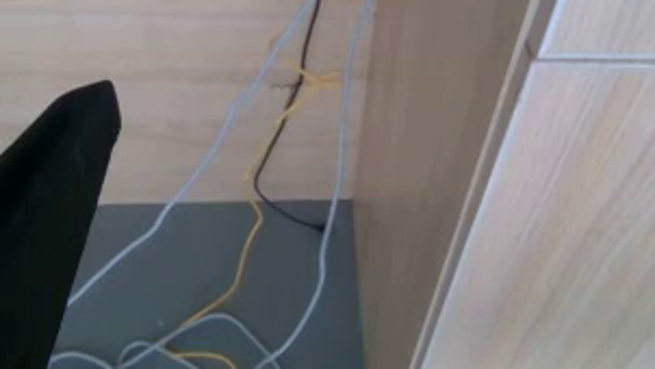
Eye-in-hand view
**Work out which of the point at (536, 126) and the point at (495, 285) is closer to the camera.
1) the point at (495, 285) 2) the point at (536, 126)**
2

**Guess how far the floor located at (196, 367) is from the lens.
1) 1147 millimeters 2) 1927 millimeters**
1

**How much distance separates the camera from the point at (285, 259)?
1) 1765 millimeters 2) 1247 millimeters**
2

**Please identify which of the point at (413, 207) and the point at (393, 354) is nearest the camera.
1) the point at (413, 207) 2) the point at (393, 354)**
1

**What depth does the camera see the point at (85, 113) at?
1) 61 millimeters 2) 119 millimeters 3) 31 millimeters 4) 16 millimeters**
2

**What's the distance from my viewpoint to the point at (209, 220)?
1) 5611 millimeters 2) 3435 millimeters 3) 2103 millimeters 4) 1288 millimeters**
4

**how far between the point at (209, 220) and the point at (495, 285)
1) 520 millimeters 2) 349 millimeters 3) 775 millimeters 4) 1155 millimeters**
3

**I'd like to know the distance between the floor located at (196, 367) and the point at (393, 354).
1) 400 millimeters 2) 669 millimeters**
1

